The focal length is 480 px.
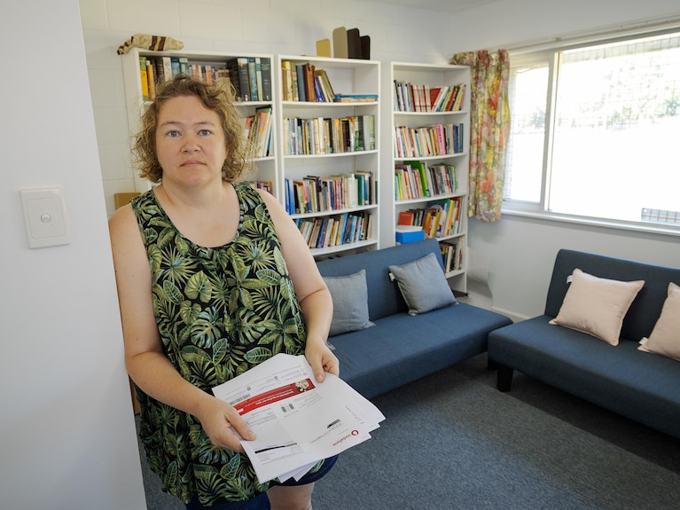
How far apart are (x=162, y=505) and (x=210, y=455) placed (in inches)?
51.9

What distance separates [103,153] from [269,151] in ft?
3.20

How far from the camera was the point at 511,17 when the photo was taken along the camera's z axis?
12.5ft

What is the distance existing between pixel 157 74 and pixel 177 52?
17cm

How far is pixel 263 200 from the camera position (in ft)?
4.21

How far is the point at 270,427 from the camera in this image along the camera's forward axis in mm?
1017

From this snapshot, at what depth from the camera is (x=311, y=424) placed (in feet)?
3.46

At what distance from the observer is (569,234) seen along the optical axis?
3.71 meters

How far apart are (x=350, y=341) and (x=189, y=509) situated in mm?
1766

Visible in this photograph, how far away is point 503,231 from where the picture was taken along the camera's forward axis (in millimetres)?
4182

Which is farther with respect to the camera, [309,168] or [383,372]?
[309,168]

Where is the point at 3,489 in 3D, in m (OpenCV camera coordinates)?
(-0.64, 0.45, 0.91)

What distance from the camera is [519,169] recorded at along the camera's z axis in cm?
413

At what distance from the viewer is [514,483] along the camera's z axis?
2.21m

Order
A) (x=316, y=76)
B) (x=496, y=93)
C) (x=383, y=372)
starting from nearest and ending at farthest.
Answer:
(x=383, y=372), (x=316, y=76), (x=496, y=93)

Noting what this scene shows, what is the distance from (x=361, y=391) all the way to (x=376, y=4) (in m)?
2.92

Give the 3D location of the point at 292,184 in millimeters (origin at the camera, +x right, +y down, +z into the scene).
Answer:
(-328, -484, 3297)

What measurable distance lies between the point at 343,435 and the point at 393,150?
2.89m

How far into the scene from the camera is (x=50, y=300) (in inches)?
35.8

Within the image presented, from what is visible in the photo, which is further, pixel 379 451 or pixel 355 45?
pixel 355 45

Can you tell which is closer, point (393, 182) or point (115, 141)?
point (115, 141)

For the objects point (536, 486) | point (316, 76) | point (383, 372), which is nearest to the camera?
point (536, 486)

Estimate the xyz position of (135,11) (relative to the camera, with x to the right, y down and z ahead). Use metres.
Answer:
(-1.17, -1.38, 2.72)
